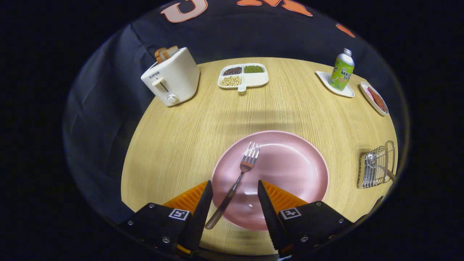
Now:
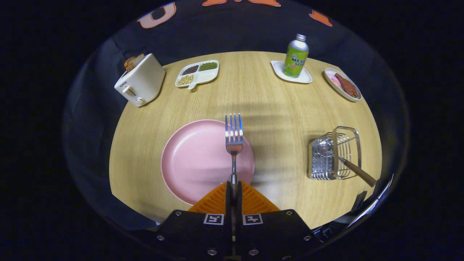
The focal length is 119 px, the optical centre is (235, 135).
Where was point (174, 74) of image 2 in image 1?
[212, 74]
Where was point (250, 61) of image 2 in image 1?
[295, 68]
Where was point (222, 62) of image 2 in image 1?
[267, 67]
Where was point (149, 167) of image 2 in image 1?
[183, 182]
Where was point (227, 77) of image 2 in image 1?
[278, 83]
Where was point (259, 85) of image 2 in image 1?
[313, 95]
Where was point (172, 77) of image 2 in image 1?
[209, 77]
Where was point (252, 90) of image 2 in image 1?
[308, 100]
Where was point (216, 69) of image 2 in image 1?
[265, 73]
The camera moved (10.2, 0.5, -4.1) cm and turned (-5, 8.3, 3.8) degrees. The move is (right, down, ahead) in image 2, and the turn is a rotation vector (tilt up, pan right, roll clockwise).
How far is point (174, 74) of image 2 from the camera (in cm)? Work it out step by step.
Same point in image 1: (212, 74)
Lens distortion: too large to triangulate
Depth: about 41.8 cm
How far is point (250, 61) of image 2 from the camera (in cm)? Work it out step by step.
Same point in image 1: (295, 68)
Lens distortion: too large to triangulate
Depth: about 40.0 cm
